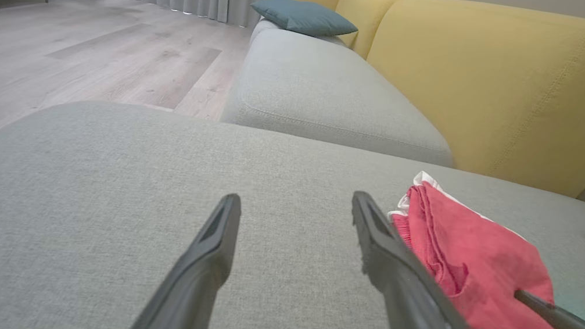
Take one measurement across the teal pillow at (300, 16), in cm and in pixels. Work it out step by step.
Physical span ≈ 65.6 cm
Edges: (252, 4), (356, 30)
Apparent span = √((356 - 252)² + (30 - 4)²) = 107 px
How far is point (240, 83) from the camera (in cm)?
71.3
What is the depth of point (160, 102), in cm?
123.5
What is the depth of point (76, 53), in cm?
146.8
